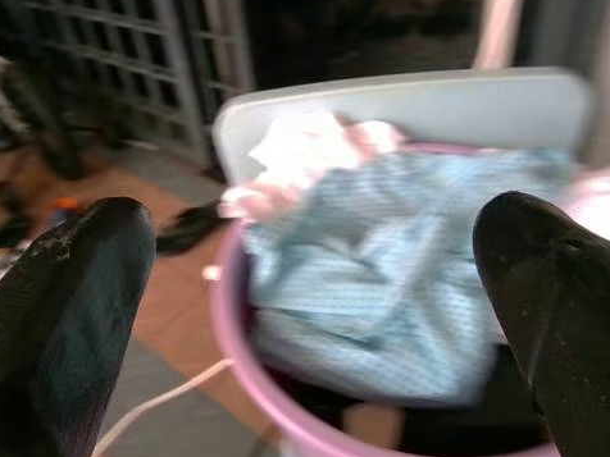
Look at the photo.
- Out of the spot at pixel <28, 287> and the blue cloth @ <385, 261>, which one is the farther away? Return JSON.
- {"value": "blue cloth @ <385, 261>"}
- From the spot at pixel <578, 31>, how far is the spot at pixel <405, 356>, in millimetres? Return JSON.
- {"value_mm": 647}
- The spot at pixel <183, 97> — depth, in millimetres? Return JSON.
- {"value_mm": 1357}
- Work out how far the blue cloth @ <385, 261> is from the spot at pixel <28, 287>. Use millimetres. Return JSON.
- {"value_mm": 352}
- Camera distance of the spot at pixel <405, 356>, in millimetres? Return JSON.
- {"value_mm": 365}
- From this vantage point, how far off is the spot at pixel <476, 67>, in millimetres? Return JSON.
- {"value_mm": 1019}
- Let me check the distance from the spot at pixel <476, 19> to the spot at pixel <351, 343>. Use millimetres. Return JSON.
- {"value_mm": 813}
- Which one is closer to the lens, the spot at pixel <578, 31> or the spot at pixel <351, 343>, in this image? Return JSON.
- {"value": "spot at pixel <351, 343>"}
